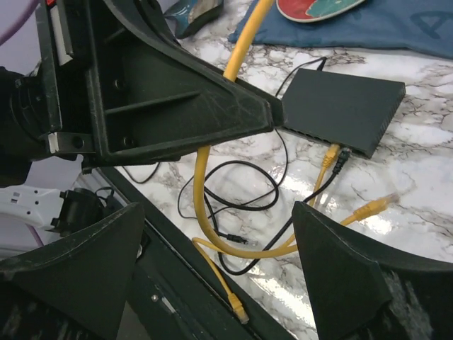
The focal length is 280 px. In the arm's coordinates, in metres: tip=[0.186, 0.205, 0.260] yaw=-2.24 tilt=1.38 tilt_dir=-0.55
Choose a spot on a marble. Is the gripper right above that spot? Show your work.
Marble: at (418, 220)
Where the gripper would land: (336, 265)
Offset right in the picture ~ 0.095 m
Offset up in the picture ~ 0.038 m
Picture right, in the arm's axes = (cos(yaw), sin(yaw)) = (cos(-2.24), sin(-2.24)) = (-0.620, -0.784)
Picture up, in the arm's axes = (-sin(yaw), cos(yaw)) = (0.784, -0.620)
Move = offset right * picture right + offset up * picture up = 0.095 * (-0.620, -0.784) + 0.038 * (0.784, -0.620) = (-0.029, -0.098) m
Goal = tip + move = (0.186, 0.205) + (-0.029, -0.098) = (0.157, 0.107) m
Length of the move = sqrt((-0.029)**2 + (-0.098)**2) = 0.102 m
Lined up (within 0.02 m)? 0.102 >= 0.02, so no
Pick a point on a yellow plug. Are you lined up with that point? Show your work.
Yellow plug: at (331, 152)
Where the gripper would land: (336, 265)
Offset right in the picture ~ 0.024 m
Offset up in the picture ~ 0.139 m
Picture right, in the arm's axes = (cos(yaw), sin(yaw)) = (cos(-2.24), sin(-2.24)) = (-0.620, -0.784)
Picture up, in the arm's axes = (-sin(yaw), cos(yaw)) = (0.784, -0.620)
Move = offset right * picture right + offset up * picture up = 0.024 * (-0.620, -0.784) + 0.139 * (0.784, -0.620) = (0.094, -0.105) m
Goal = tip + move = (0.186, 0.205) + (0.094, -0.105) = (0.280, 0.100) m
Length of the move = sqrt(0.094**2 + (-0.105)**2) = 0.141 m
Lined up (within 0.02 m)? 0.141 >= 0.02, so no
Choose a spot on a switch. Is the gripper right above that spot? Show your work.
Switch: at (347, 106)
Where the gripper would land: (336, 265)
Offset right in the picture ~ 0.058 m
Offset up in the picture ~ 0.195 m
Picture right, in the arm's axes = (cos(yaw), sin(yaw)) = (cos(-2.24), sin(-2.24)) = (-0.620, -0.784)
Picture up, in the arm's axes = (-sin(yaw), cos(yaw)) = (0.784, -0.620)
Move = offset right * picture right + offset up * picture up = 0.058 * (-0.620, -0.784) + 0.195 * (0.784, -0.620) = (0.117, -0.166) m
Goal = tip + move = (0.186, 0.205) + (0.117, -0.166) = (0.303, 0.039) m
Length of the move = sqrt(0.117**2 + (-0.166)**2) = 0.203 m
Lined up (within 0.02 m)? 0.203 >= 0.02, so no
